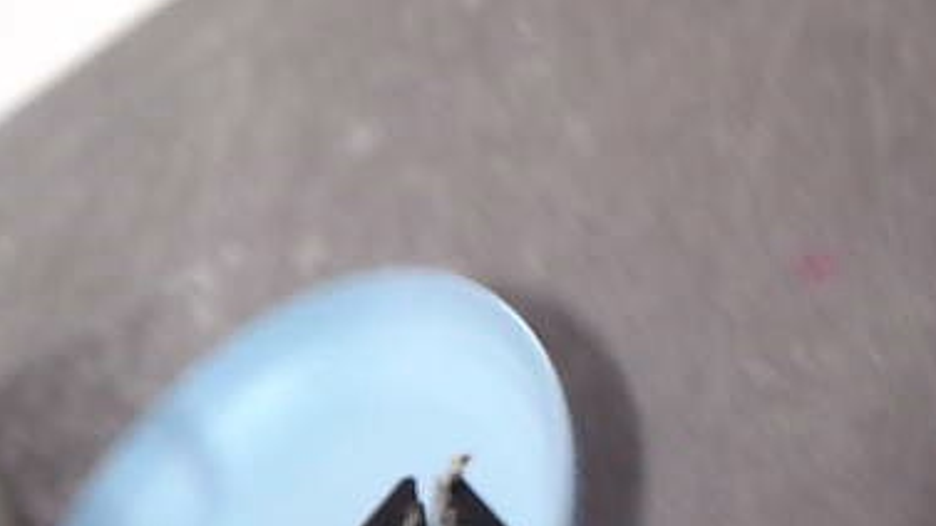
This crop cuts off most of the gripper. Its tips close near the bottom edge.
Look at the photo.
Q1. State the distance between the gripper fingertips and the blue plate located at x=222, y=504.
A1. Approximately 25.2 cm.

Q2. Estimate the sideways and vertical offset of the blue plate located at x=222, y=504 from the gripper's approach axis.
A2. 6.9 cm to the left, 12.8 cm down.

